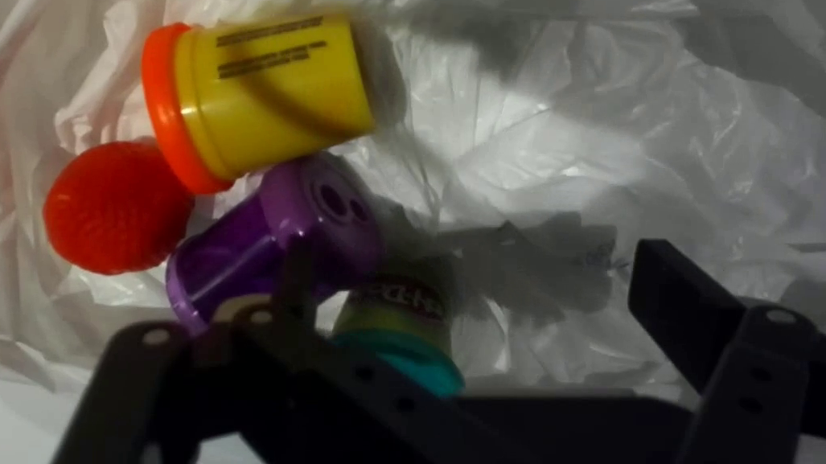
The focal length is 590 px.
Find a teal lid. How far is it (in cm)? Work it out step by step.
Location: (400, 348)
Opposite edges: (358, 330), (463, 384)
Apparent span = √((463 − 358)² + (384 − 330)²) = 118 px
Actual span ≈ 3.4 cm
Depth = focal length × actual span ÷ apparent span = 590 × 3.4 ÷ 118 = 17.0 cm
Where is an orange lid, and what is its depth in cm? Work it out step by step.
Location: (203, 183)
Opposite edges: (159, 28), (202, 194)
Apparent span = √((202 − 159)² + (194 − 28)²) = 171 px
Actual span ≈ 4.7 cm
Depth = focal length × actual span ÷ apparent span = 590 × 4.7 ÷ 171 = 16.2 cm
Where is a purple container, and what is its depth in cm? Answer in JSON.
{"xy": [307, 203], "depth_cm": 17.0}
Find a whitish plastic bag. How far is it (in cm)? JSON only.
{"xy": [610, 26], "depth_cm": 16.6}
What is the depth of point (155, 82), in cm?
15.4
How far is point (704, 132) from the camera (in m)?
0.176
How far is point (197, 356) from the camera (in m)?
0.110
